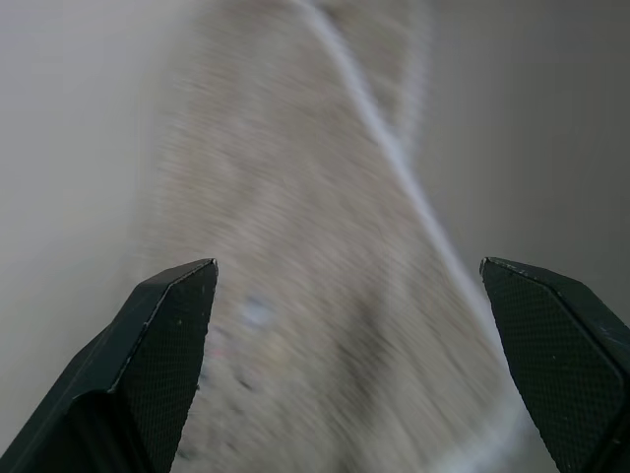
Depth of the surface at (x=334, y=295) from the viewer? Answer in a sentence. I'd estimate 0.152 metres.
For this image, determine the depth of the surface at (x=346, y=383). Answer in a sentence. It's 0.137 metres away.
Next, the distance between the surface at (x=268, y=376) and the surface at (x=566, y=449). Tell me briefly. roughly 0.094 metres
